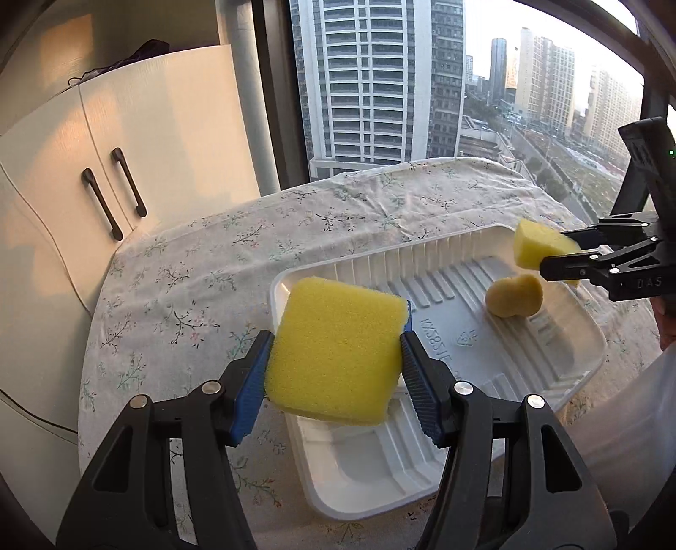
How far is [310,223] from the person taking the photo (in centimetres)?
32.6

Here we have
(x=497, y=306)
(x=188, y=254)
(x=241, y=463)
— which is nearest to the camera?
(x=241, y=463)

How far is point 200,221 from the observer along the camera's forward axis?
350 mm

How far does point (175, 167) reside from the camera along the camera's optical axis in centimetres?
39.8

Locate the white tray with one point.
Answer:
(562, 381)

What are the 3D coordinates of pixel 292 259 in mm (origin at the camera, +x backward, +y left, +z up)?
(-273, 46, 12)

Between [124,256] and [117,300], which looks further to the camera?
[124,256]

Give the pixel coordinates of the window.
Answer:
(380, 85)

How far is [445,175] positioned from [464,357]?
34.0 centimetres

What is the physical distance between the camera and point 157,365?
19.0cm

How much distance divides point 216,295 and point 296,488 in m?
0.195

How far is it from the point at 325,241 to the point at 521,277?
209mm

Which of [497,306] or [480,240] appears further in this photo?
[480,240]

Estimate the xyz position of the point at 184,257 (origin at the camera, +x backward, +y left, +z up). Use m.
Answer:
(-0.296, 0.194, 0.017)

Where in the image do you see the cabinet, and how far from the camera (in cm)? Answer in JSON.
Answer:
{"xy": [127, 161], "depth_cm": 28.9}

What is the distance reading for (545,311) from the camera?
0.203 m

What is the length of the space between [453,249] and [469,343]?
0.102m

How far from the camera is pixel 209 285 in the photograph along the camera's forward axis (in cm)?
25.7

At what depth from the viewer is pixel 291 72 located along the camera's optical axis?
0.547 m

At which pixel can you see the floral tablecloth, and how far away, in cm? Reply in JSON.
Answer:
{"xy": [190, 288], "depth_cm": 25.7}

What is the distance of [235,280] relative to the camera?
257mm
